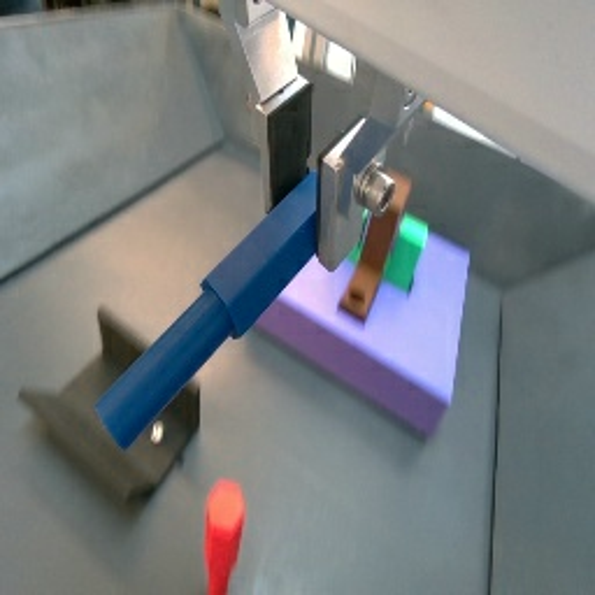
Question: How far away from the viewer does the board near (393, 345) sit? Measure in centimeters.
Answer: 38.2

Question: How far away from the viewer does the point at (147, 82) sit? Measure in centimeters.
Answer: 59.3

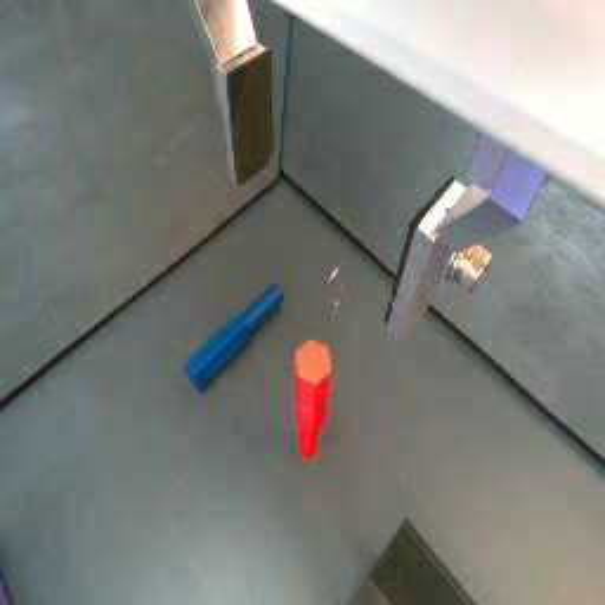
Question: How far away from the viewer does the upright red peg near (313, 400) sit? Measure in centimeters.
Answer: 22.0

Question: How far away from the viewer does the point at (192, 157) sit? Measure in centimeters.
Answer: 37.7

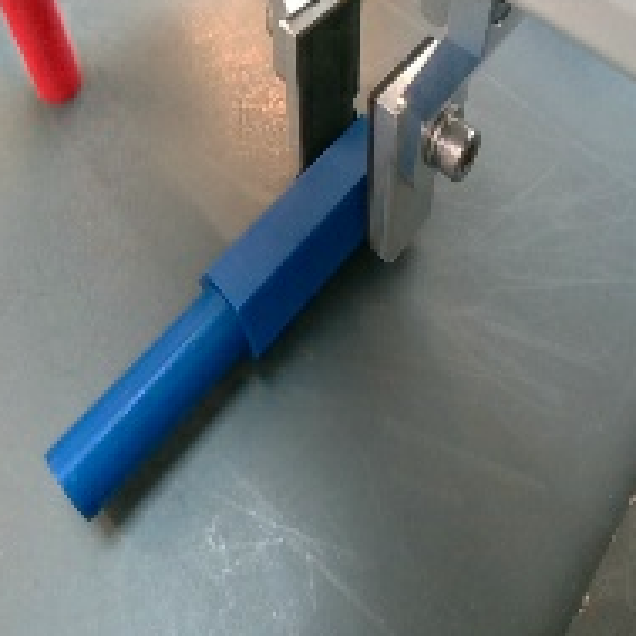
Question: How far away from the viewer does the small thin blue cylindrical peg near (220, 351) sit? Measure in centimeters.
Answer: 13.9

Question: How far away from the viewer does the point at (610, 402) sit? Measure in centimeters.
Answer: 13.2

